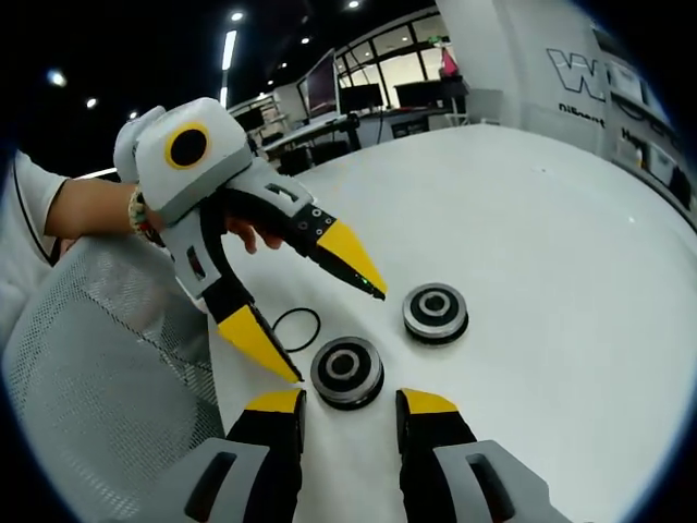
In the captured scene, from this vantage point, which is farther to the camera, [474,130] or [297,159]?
[297,159]

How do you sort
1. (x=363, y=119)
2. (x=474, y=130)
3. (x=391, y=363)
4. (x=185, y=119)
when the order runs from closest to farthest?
(x=185, y=119)
(x=391, y=363)
(x=474, y=130)
(x=363, y=119)

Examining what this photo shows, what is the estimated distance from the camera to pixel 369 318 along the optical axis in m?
0.163

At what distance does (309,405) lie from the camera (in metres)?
0.124

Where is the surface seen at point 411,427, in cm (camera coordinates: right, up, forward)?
(2.2, -5.5, 7.0)

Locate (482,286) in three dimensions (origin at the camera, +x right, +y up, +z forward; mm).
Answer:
(101, -6, 156)

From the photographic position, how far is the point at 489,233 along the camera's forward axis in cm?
19.8

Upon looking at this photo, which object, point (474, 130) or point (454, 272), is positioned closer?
point (454, 272)

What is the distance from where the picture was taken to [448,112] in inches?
68.56

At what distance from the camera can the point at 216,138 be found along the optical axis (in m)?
0.096

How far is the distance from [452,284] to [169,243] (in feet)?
0.658

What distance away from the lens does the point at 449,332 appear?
12.2 cm

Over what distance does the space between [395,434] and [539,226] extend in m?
0.247

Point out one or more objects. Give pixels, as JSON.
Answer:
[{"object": "ring", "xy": [295, 329]}]

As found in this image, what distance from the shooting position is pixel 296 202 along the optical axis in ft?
0.417

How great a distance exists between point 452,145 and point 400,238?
443 mm

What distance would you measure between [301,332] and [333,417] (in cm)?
7.2

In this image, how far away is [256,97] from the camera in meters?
3.781
